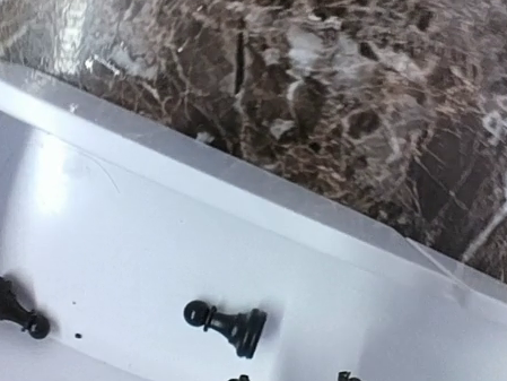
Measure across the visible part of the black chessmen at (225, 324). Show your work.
Actual size: about 2.4 cm
Endpoints: (184, 311), (260, 336)
Apparent size = sqrt((260 - 184)^2 + (336 - 311)^2) = 80 px
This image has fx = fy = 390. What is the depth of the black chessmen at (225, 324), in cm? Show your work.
Distance from the camera = focal length * actual size / apparent size = 390 * 2.4 / 80 = 11.7 cm
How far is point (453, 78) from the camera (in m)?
0.11
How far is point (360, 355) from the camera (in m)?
0.13
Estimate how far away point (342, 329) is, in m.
0.12
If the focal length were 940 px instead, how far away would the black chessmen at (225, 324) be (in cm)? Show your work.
Distance from the camera = focal length * actual size / apparent size = 940 * 2.4 / 80 = 28.2 cm
